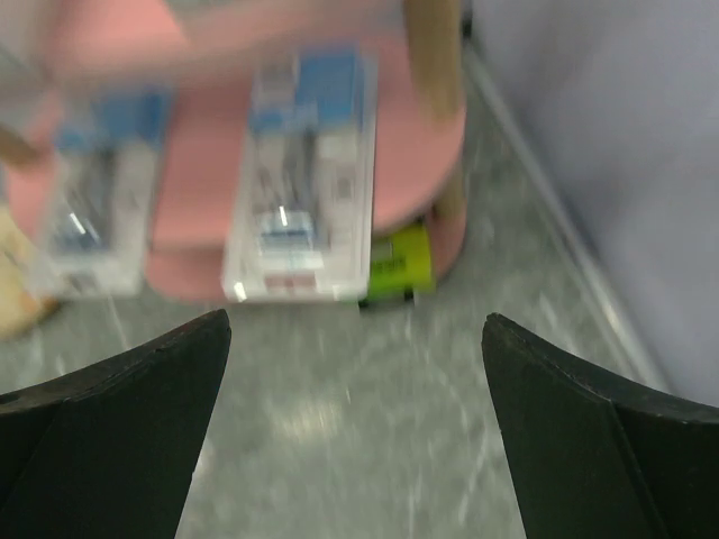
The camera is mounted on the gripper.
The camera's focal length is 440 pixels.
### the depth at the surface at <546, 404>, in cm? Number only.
9.5

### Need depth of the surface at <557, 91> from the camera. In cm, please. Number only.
44.0

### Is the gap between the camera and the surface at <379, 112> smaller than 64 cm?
yes

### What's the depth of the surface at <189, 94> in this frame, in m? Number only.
0.374

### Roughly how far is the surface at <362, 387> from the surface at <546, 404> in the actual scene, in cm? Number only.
37.8

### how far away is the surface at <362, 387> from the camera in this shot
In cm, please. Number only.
45.8

